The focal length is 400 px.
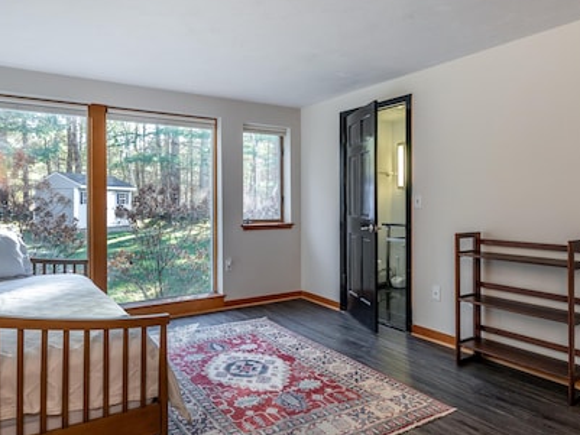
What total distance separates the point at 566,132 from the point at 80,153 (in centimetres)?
383

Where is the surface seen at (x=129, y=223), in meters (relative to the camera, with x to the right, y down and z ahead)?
(-1.61, 0.05, 3.89)

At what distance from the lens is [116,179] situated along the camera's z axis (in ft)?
12.3

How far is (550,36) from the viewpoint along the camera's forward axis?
9.17ft

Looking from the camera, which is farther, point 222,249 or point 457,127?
point 222,249

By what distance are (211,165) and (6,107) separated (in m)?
2.01

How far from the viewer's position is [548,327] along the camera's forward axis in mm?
2930

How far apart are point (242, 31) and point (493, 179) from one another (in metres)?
2.15

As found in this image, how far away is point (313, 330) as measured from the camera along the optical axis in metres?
3.82

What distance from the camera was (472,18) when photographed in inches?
100

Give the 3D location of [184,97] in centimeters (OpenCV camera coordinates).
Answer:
(-112, -127, 408)

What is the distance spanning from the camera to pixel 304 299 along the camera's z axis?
4.97 metres

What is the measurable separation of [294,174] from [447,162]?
196 cm

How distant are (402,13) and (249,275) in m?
3.13

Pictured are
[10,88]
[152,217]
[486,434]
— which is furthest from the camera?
[152,217]

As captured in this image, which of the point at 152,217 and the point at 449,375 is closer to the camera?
the point at 449,375

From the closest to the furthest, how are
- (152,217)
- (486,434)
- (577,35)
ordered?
(486,434) → (577,35) → (152,217)

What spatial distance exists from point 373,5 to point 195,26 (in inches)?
43.7

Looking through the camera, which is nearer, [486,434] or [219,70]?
[486,434]

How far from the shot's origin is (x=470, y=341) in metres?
3.18

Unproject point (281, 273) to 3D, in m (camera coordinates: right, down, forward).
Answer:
(-0.13, 0.67, 4.90)

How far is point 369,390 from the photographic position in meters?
2.63

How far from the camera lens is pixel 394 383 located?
2756 mm
